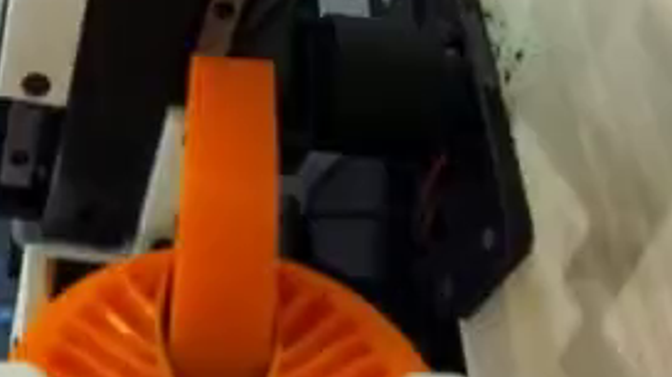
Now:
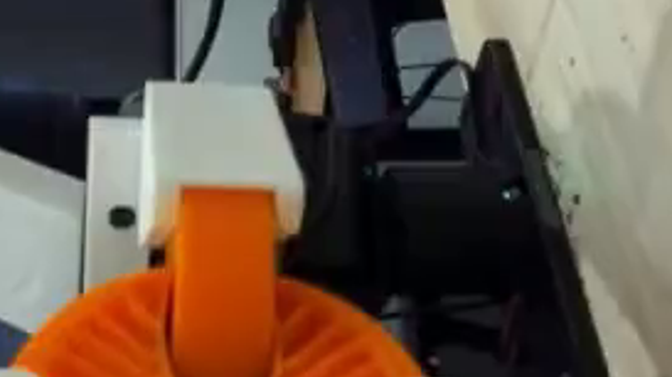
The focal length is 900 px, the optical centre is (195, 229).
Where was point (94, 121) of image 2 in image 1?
out of view
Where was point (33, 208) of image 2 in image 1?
out of view
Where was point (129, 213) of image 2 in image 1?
out of view
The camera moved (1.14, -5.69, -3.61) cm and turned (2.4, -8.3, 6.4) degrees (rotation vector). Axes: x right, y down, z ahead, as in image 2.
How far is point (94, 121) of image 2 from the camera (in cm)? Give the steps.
In image 1: out of view, so can't triangulate
Estimated depth ≈ 25.5 cm
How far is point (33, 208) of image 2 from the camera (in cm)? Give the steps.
In image 1: out of view, so can't triangulate
Estimated depth ≈ 28.9 cm
